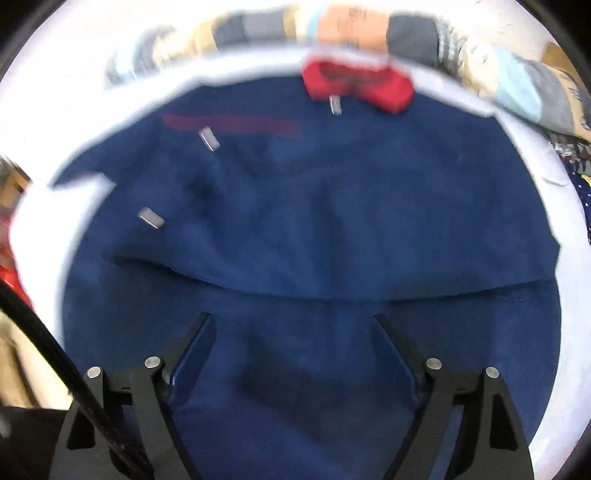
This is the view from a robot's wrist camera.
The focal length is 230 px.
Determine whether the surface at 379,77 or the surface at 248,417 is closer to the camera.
Should be the surface at 248,417.
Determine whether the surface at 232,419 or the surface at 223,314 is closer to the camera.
Should be the surface at 232,419.
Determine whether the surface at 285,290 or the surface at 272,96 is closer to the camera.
Should be the surface at 285,290.
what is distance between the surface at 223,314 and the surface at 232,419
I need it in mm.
Close to 71 millimeters.
